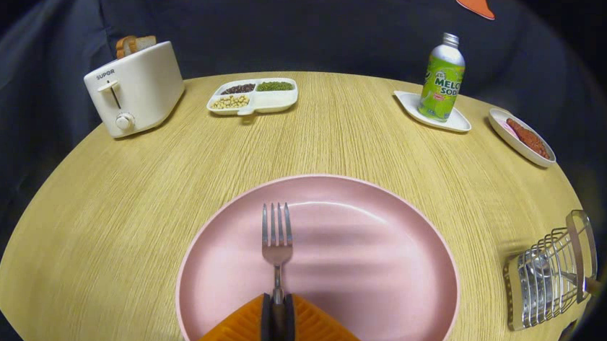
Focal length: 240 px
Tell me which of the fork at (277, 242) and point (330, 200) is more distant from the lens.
point (330, 200)
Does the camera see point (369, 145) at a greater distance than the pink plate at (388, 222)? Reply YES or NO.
YES
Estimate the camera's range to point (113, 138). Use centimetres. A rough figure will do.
about 35 centimeters
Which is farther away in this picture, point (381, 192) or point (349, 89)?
point (349, 89)
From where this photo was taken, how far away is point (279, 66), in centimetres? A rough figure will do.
about 67 centimeters
